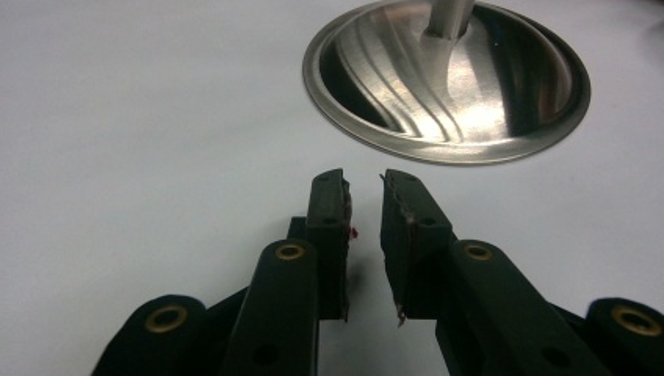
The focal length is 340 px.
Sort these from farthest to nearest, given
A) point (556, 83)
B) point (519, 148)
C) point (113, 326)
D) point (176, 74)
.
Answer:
point (176, 74) > point (556, 83) > point (519, 148) > point (113, 326)

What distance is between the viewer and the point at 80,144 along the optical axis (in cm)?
15.9

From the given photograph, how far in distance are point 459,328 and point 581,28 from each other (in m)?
0.222

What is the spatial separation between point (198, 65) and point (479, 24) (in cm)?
16.2

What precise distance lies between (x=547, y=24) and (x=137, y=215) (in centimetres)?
24.7

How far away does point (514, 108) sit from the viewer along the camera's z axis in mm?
157

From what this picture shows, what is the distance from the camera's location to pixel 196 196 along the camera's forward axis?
139 millimetres

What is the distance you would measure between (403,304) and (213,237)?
0.078 meters

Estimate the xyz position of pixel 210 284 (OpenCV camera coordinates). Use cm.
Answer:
(-4.2, 3.3, 11.6)

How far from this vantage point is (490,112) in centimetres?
15.5

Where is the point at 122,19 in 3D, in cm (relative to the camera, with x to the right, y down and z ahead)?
(-14.3, -11.6, 23.1)

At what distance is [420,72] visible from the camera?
170 millimetres

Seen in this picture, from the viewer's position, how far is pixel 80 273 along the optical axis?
4.73 inches

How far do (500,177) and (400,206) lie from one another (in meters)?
0.078

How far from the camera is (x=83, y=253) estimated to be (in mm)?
125

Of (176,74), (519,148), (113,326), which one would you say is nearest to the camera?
(113,326)

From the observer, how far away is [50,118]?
0.561ft

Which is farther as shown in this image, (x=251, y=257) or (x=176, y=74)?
(x=176, y=74)

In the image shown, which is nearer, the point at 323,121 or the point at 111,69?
the point at 323,121

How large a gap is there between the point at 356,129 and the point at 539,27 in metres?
0.136

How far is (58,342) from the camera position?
0.106 metres

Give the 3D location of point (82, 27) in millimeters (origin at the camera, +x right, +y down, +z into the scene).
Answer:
(-167, -108, 226)
